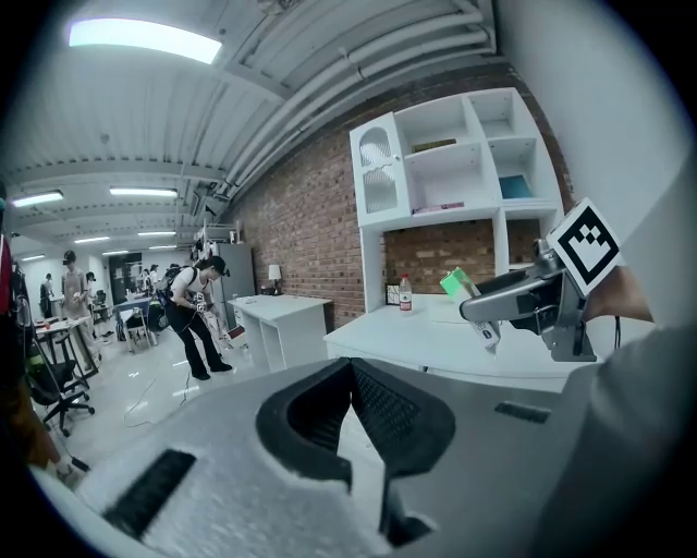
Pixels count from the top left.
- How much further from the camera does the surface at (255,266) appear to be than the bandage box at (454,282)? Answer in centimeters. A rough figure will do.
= 230
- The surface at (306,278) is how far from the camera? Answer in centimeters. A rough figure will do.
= 172
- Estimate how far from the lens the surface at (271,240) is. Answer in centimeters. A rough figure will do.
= 208
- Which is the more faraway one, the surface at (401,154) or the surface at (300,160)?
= surface at (300,160)
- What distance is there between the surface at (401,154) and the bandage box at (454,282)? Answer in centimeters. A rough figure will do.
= 84
